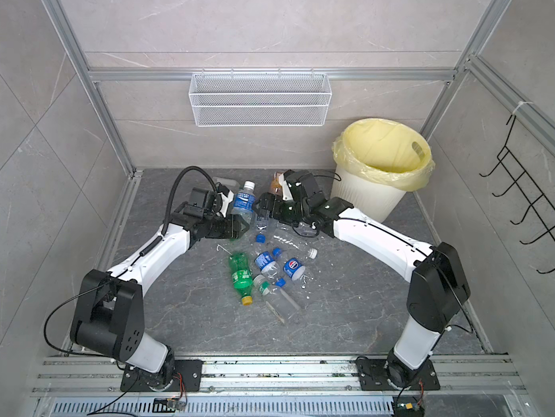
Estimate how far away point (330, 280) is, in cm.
92.2
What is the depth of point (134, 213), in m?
1.094
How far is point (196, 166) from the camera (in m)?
0.729
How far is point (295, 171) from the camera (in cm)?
123.4
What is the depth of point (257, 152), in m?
1.202
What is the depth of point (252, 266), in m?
0.948
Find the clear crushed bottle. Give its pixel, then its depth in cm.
(293, 244), 94.7 cm
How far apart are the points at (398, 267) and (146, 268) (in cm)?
44.0
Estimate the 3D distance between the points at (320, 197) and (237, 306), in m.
0.432
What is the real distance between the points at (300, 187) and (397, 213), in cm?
60.8
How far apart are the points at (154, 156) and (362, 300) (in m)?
0.965
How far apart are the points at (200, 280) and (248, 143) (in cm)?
56.4
